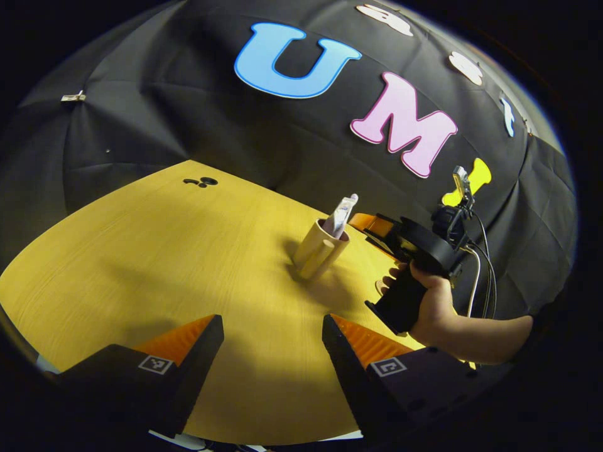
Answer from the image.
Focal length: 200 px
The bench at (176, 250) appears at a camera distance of 261 mm.
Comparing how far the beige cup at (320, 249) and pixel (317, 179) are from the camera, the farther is pixel (317, 179).
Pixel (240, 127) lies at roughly 521 mm from the camera.
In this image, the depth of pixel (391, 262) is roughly 629 mm.
